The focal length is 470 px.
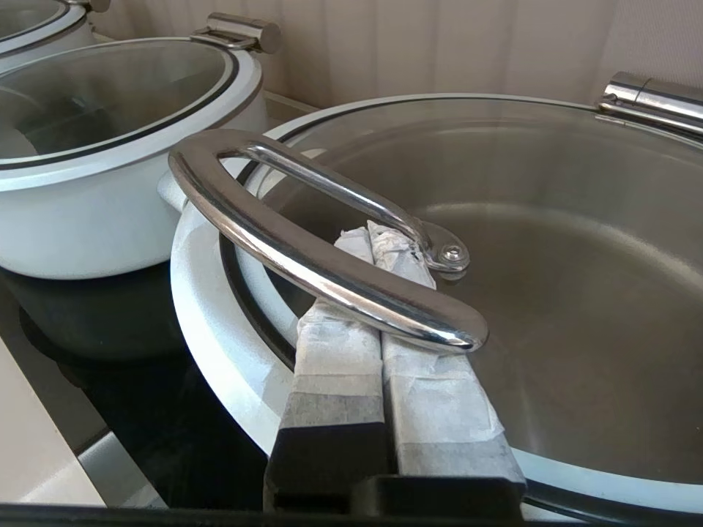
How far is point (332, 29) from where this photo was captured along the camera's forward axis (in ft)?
1.700

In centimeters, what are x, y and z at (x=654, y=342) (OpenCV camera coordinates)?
(17.3, 4.6, 27.0)

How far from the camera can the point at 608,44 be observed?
337 millimetres

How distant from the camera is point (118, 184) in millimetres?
350

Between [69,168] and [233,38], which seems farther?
[233,38]

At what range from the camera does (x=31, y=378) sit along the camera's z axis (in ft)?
1.071

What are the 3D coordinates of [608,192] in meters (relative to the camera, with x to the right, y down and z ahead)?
(0.172, -0.048, 0.316)

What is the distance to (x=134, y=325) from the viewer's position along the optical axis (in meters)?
0.361

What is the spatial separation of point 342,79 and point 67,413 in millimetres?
442

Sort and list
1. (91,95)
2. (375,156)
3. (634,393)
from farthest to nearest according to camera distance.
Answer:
(91,95) → (375,156) → (634,393)

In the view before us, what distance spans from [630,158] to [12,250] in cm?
47.0

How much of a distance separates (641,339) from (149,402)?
30.9 centimetres

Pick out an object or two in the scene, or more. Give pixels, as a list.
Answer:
- handle [302,255]
- glass [596,293]

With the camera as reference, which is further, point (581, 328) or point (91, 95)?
point (91, 95)

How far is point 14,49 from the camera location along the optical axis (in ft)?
1.972

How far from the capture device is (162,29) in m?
0.751

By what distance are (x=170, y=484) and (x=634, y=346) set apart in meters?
0.279

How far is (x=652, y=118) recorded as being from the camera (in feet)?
1.014
